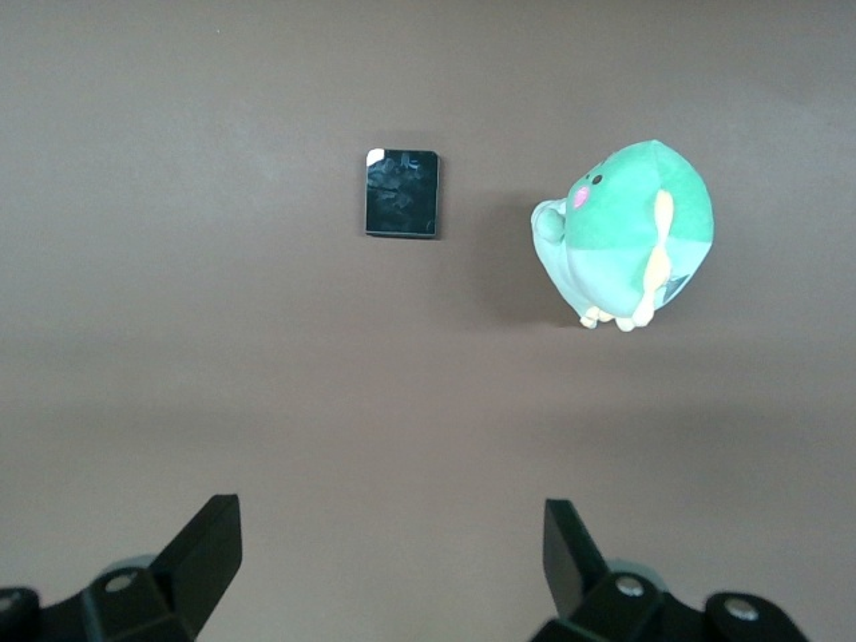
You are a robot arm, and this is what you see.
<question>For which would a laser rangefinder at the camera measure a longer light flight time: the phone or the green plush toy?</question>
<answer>The phone.</answer>
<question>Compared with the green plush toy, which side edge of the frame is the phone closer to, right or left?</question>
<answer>Left.</answer>
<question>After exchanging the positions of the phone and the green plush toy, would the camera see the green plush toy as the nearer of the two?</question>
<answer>No.</answer>
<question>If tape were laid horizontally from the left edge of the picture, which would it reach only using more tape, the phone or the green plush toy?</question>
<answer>The green plush toy.</answer>
